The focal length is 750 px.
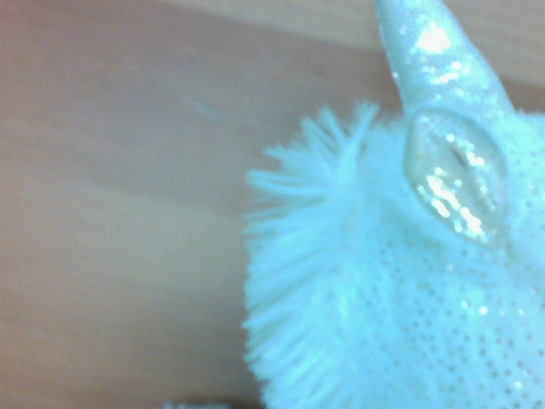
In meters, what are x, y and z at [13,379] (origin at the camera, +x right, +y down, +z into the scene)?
(-0.068, 0.046, 0.206)

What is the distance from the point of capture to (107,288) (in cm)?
20.6

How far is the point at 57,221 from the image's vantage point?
20.7 cm

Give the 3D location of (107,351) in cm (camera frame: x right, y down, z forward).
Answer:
(-4.4, 3.9, 20.5)

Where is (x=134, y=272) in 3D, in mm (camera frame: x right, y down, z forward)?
(-37, 18, 205)

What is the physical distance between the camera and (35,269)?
207 mm

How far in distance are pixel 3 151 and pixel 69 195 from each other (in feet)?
0.068

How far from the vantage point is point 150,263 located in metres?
0.205

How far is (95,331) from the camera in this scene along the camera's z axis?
206mm

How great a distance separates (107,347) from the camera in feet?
0.673

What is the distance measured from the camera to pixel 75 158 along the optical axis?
207mm

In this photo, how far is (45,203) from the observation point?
20.7 centimetres

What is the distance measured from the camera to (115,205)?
206 mm
